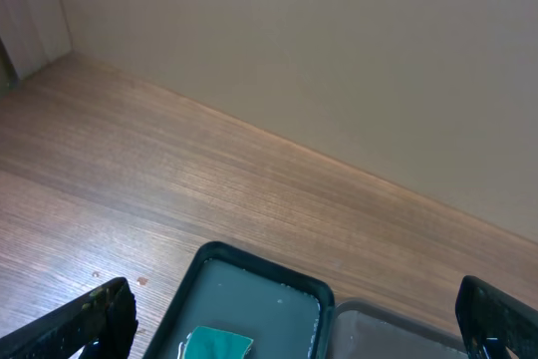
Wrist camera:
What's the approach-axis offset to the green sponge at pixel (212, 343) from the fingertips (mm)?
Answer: 167
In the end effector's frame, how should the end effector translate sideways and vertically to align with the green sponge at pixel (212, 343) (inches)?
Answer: left by 3.6 and down by 9.6
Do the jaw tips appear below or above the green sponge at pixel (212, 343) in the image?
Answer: above
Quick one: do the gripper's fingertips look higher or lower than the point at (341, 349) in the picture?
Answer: higher
